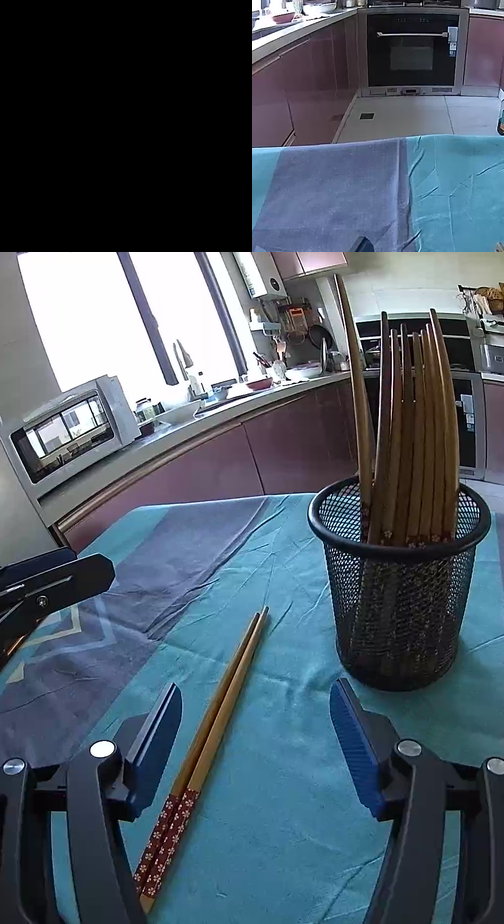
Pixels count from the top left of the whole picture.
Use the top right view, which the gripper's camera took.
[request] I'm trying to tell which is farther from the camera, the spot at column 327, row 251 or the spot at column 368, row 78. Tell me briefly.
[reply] The spot at column 368, row 78 is farther.
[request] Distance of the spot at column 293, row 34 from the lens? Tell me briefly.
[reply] Around 106 cm.
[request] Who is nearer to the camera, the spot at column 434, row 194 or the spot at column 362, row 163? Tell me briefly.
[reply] The spot at column 434, row 194 is in front.
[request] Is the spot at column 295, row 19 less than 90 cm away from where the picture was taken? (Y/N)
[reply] N
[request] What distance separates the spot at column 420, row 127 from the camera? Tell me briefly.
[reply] It's 195 cm away.
